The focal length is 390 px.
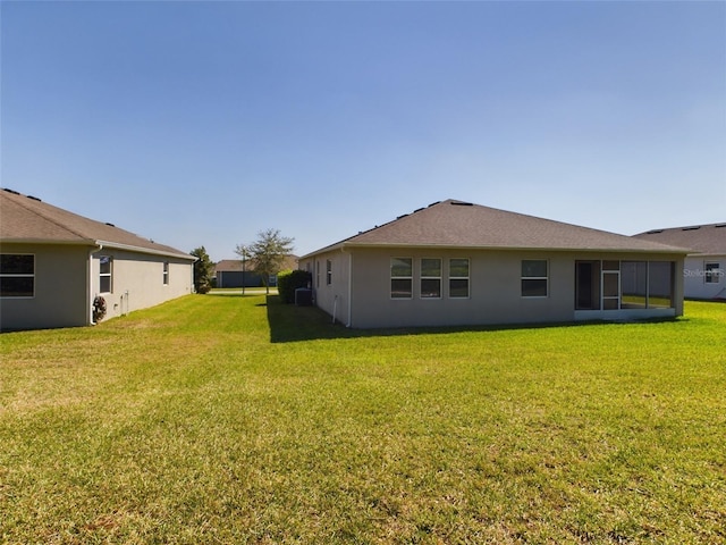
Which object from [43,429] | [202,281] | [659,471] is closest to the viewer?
[659,471]

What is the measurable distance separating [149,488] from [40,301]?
11590mm

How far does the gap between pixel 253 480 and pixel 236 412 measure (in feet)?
5.70

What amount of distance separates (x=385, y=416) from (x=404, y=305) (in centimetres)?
765

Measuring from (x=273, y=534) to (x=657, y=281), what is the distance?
28548 mm

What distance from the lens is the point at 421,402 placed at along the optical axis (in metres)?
5.42

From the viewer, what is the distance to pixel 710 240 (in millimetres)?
26172

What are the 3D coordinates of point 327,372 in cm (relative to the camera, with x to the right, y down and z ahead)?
(-63, 178, 697)

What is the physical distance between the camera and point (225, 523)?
2.85 meters

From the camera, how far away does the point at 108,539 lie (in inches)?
106

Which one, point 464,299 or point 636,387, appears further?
point 464,299

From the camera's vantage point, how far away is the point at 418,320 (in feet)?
41.2

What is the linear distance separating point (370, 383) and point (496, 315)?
26.9 ft

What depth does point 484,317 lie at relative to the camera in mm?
13156

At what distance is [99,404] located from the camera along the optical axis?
5.37 metres

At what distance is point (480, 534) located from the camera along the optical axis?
108 inches

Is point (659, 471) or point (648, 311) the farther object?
point (648, 311)

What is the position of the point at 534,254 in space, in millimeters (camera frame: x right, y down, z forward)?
(5905, -604, 13523)

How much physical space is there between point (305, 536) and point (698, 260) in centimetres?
3143

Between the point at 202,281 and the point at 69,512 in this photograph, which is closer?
the point at 69,512

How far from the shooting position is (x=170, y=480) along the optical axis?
3432 millimetres

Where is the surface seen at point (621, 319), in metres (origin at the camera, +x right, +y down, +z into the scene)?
(9.48, 1.73, 14.45)

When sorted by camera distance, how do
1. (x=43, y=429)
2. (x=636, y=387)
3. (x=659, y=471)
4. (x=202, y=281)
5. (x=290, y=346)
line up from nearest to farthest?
(x=659, y=471) < (x=43, y=429) < (x=636, y=387) < (x=290, y=346) < (x=202, y=281)
